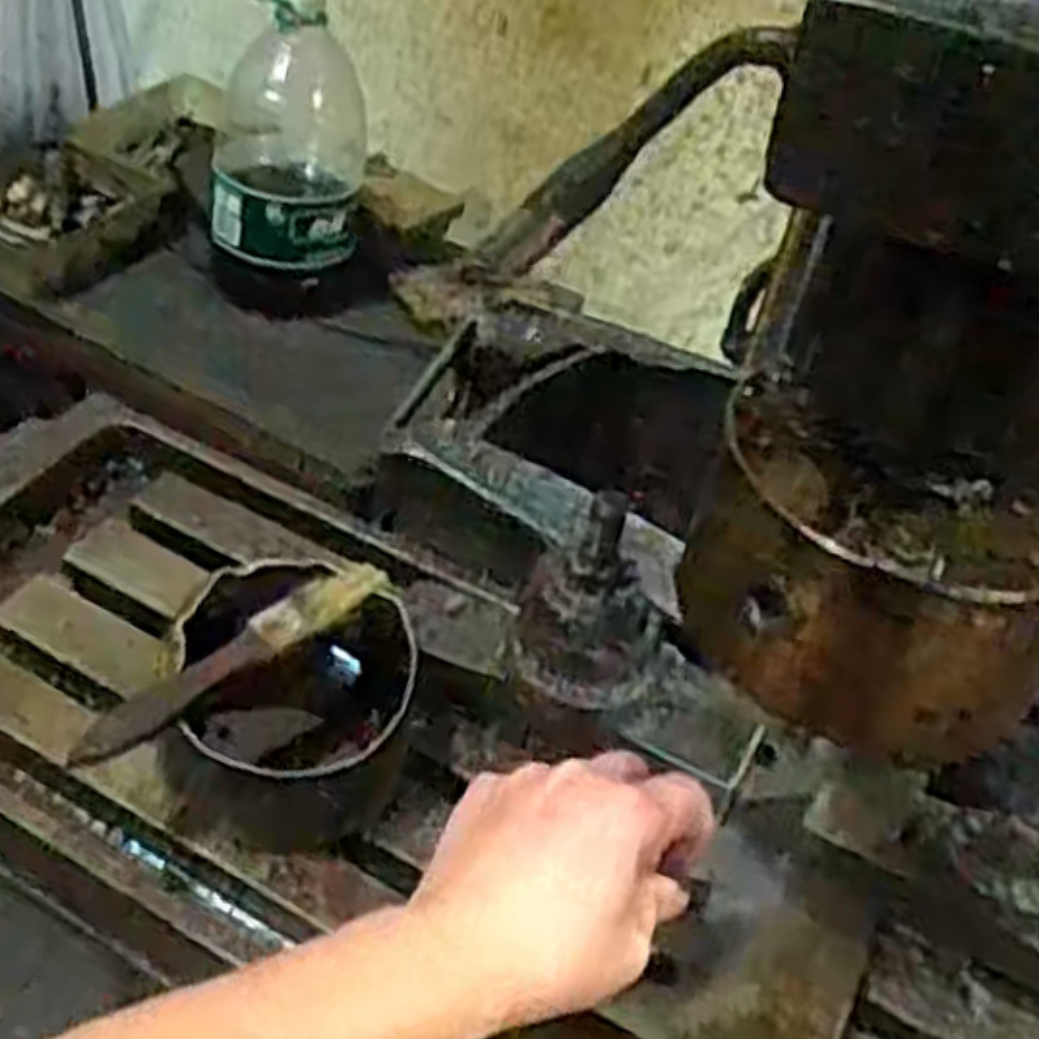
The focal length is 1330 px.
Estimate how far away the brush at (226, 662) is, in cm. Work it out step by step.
Edges: (65, 760), (385, 571)
Physical size across the view ~ 14.8 cm
Apparent size = sqrt((385 - 65)**2 + (760 - 571)**2) = 372 px
Depth = focal length * physical size / apparent size = 1330 * 14.8 / 372 = 52.9 cm
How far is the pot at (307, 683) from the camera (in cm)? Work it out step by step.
Edges: (289, 560), (289, 854)
Physical size across the view ~ 12.2 cm
Apparent size = 854 - 560 = 294 px
Depth = focal length * physical size / apparent size = 1330 * 12.2 / 294 = 55.2 cm
